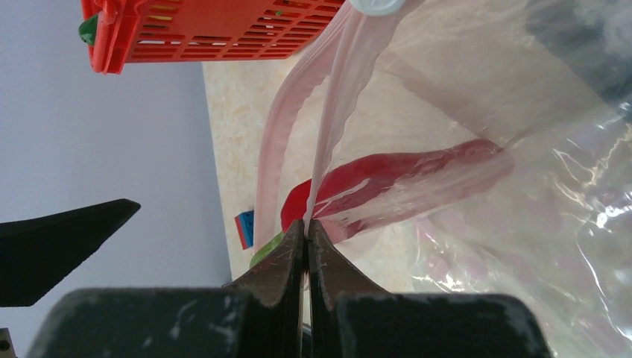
[INFO] point-to-point distance the surface at (139, 98)–the surface at (195, 89): 4.9 inches
[INFO] the surface at (125, 281) distance to camera: 26.0 inches
[INFO] distant one of the surface at (371, 142), the surface at (195, 89): the surface at (195, 89)
[INFO] real distance the surface at (125, 281) to the surface at (179, 19): 22.9 inches
[INFO] 3D distance between the surface at (371, 142) and the surface at (249, 152): 11.5 inches
[INFO] the surface at (139, 98) vs the surface at (179, 19) depth delta: 16.0 inches
[INFO] further back: the surface at (249, 152) or the surface at (581, 275): the surface at (249, 152)
